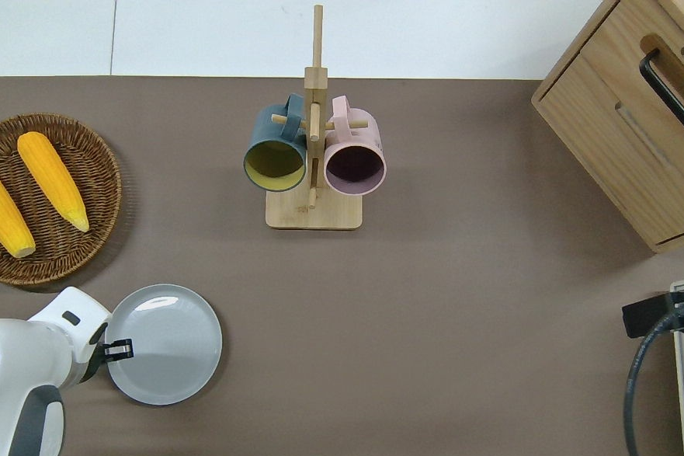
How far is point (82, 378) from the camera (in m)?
0.690
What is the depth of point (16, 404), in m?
0.524
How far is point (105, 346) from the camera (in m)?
0.733
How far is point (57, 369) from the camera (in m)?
0.597
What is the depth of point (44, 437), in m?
0.545
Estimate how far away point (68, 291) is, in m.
0.652
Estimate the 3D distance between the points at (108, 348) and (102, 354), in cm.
2.2
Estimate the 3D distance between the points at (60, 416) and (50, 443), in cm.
2.9
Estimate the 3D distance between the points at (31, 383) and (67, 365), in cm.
7.0
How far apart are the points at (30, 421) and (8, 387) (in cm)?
4.3
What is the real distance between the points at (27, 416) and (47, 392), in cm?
3.5
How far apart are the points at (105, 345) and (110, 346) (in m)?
0.015
